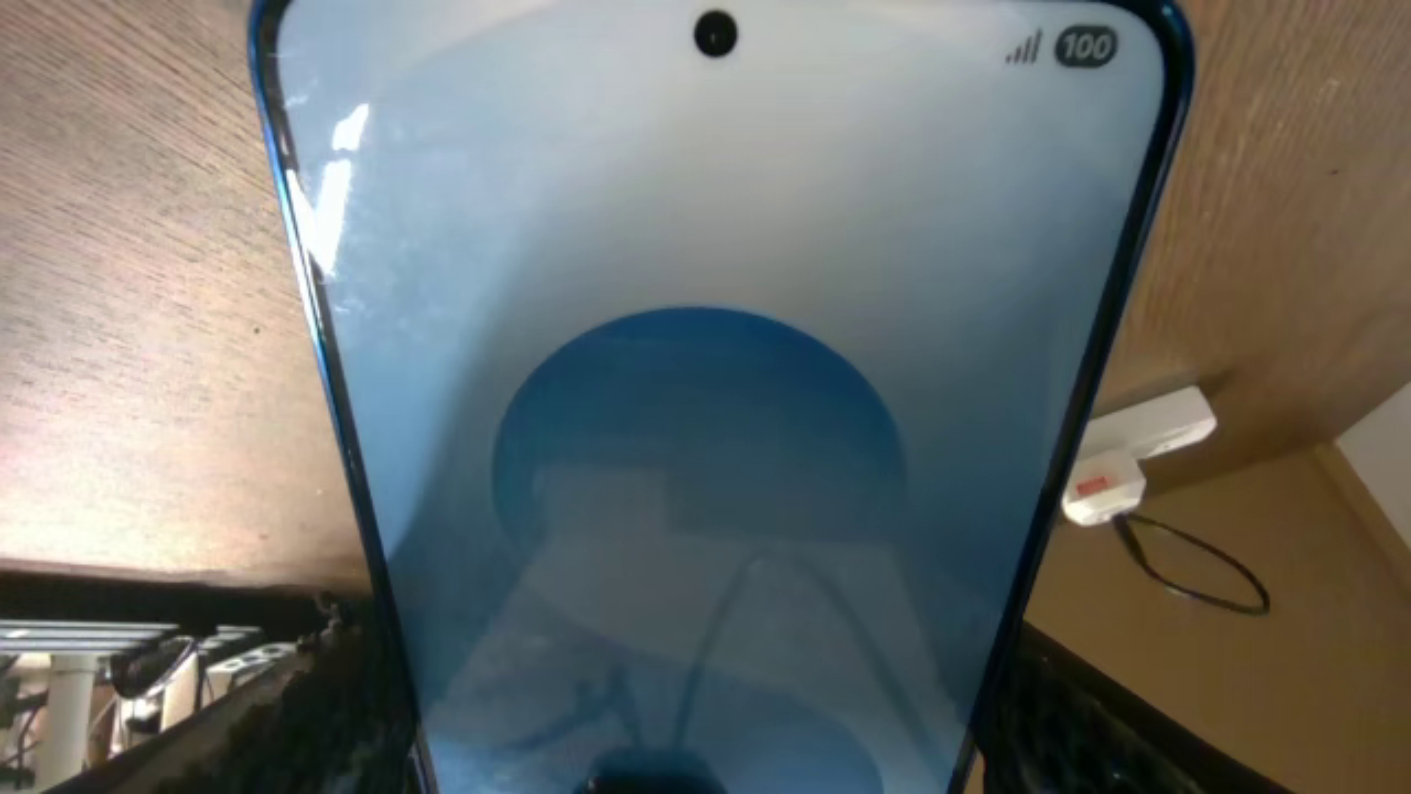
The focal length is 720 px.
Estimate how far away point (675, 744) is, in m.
0.091
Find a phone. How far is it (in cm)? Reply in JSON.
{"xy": [717, 239], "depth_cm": 6.0}
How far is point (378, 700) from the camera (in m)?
0.086
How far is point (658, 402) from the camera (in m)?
0.068
